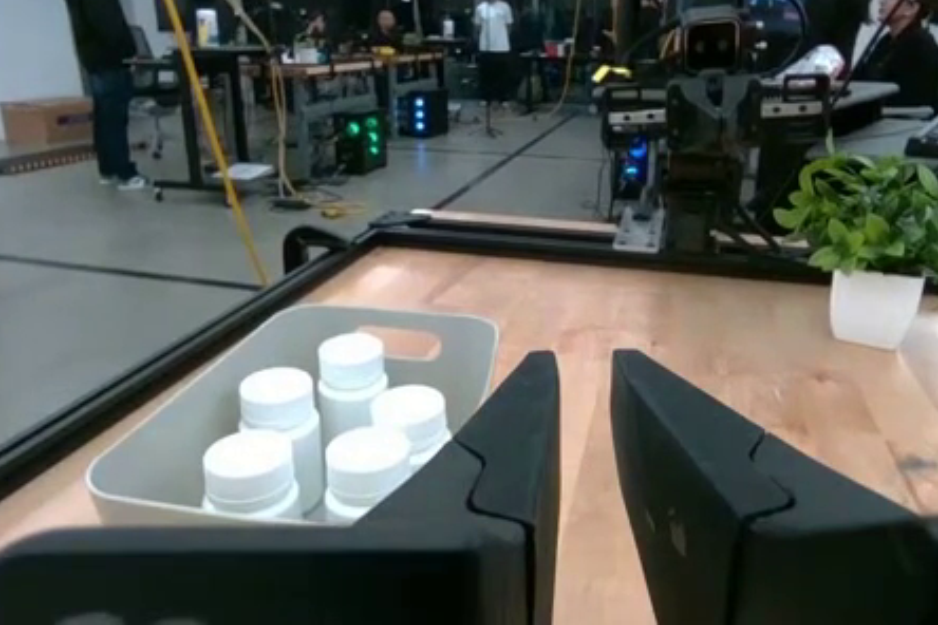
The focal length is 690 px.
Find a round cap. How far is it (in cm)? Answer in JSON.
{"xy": [246, 459], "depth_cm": 29.4}
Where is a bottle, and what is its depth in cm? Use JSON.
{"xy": [279, 410], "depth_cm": 34.4}
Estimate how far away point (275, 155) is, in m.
4.957
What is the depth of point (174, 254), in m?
3.458
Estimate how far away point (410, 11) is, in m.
5.544
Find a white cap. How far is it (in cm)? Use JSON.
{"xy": [349, 351], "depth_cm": 39.0}
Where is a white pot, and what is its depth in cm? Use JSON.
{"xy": [875, 298], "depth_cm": 54.7}
